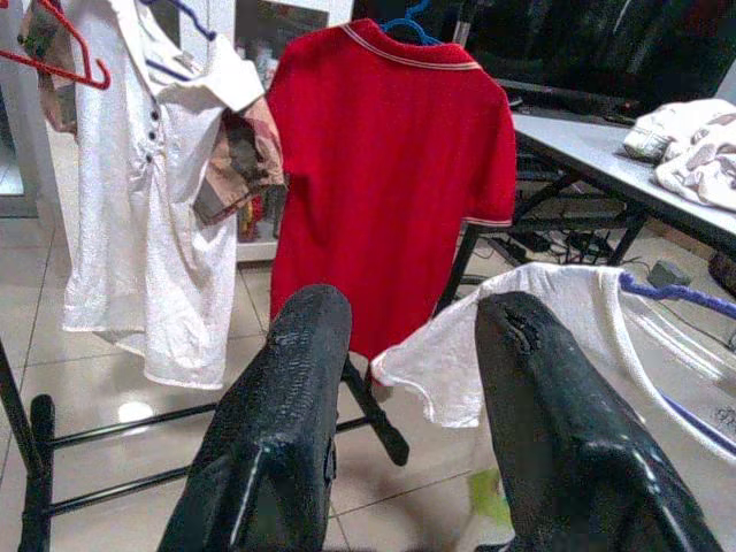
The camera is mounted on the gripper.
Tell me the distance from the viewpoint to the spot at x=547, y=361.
2.8 in.
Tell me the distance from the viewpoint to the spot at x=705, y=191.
26.3 in.
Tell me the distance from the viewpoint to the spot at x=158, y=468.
34.7 in.
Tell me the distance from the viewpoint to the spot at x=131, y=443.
36.2 in.
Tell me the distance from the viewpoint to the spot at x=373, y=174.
30.7 in.
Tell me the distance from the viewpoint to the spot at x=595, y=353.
15.3 in.
